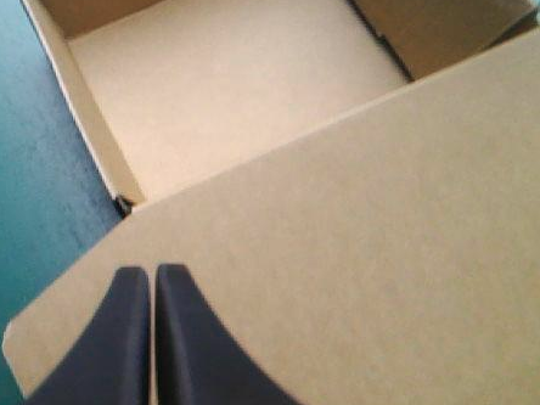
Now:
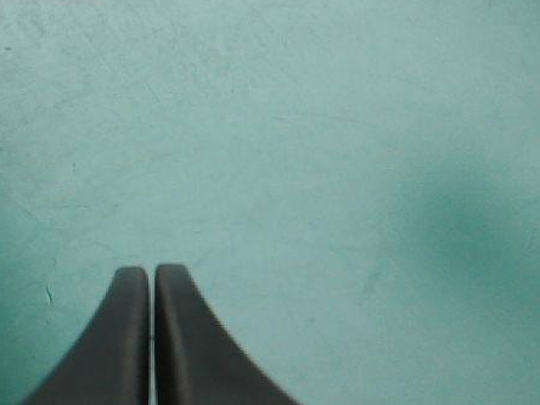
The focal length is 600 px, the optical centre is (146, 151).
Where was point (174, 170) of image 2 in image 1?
hidden
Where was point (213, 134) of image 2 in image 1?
hidden
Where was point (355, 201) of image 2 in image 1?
out of view
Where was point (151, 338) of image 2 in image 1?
on the gripper
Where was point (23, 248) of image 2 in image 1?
out of view
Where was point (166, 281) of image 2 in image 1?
on the gripper
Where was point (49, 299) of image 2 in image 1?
out of view
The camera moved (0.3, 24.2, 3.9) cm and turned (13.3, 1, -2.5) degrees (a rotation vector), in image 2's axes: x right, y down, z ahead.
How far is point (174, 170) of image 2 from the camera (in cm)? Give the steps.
In image 1: hidden, so can't triangulate
Depth by eye ~ 30.7 cm
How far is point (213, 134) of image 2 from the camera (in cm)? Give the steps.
In image 1: hidden, so can't triangulate
Depth by eye ~ 31.9 cm
